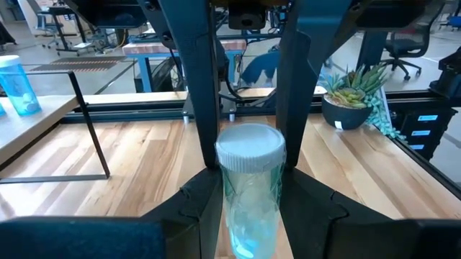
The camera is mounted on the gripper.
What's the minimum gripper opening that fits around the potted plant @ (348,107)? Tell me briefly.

The true width of the potted plant @ (348,107) is 97 mm.

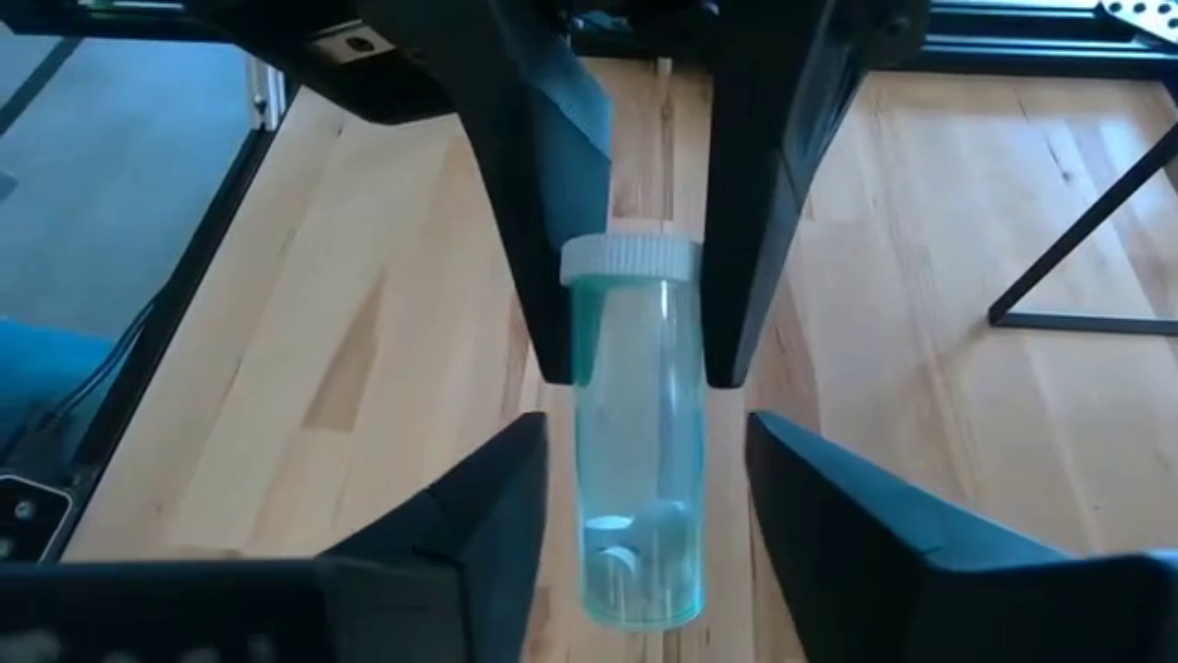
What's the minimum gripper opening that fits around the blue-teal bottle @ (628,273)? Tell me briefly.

The true width of the blue-teal bottle @ (628,273) is 22 mm.

